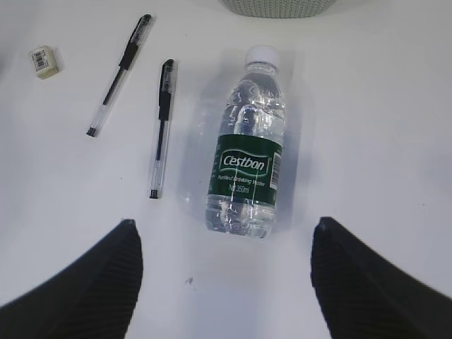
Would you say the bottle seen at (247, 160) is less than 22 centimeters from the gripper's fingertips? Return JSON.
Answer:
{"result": true}
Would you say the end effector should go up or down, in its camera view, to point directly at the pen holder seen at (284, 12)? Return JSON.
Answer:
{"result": "up"}
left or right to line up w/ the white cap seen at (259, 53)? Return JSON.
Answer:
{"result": "right"}
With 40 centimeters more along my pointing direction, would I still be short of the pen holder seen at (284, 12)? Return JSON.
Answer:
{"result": false}
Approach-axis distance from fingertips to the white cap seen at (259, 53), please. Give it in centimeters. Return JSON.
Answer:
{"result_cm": 23.4}
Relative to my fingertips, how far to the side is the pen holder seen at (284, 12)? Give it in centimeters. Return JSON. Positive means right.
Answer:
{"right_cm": 6.9}
